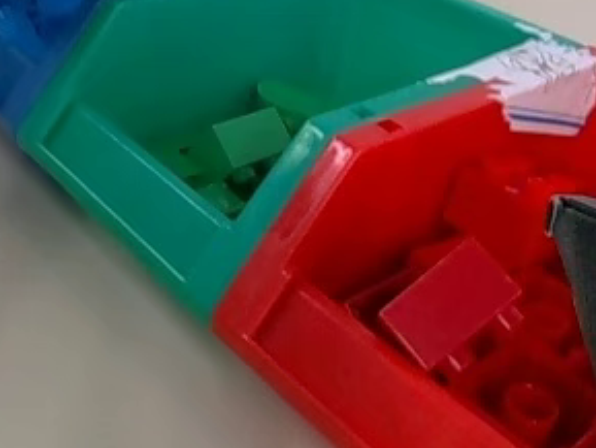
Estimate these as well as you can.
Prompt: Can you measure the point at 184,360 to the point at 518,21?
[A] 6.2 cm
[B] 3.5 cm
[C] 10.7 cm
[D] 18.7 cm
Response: [D]

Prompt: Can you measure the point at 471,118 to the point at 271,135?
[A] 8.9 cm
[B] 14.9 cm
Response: [A]

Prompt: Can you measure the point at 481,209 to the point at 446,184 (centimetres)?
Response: 1.3 cm.

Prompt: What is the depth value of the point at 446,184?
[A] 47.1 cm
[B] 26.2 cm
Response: [B]

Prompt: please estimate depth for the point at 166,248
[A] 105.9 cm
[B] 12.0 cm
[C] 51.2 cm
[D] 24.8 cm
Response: [D]

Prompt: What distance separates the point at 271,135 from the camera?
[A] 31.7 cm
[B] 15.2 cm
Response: [A]

